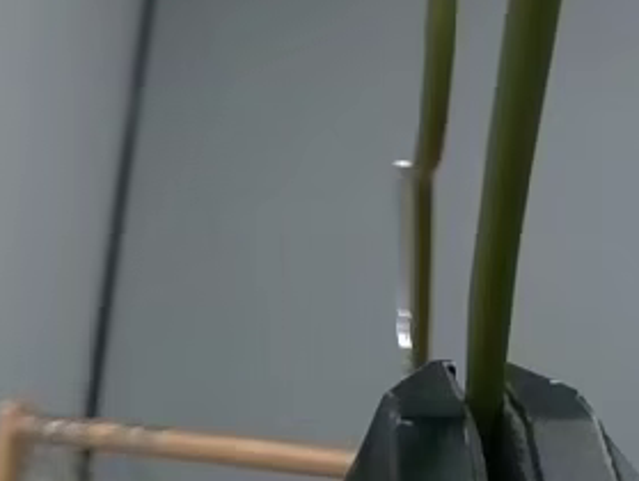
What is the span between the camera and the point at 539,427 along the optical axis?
0.075 meters

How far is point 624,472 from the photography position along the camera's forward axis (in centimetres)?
7.1

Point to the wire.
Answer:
(532, 69)

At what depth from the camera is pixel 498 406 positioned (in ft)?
0.261

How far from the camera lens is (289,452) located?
789 millimetres

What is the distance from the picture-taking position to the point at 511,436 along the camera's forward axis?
75 millimetres

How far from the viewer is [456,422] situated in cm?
7.5

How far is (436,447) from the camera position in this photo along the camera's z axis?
0.072m

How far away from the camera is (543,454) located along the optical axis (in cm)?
7.2
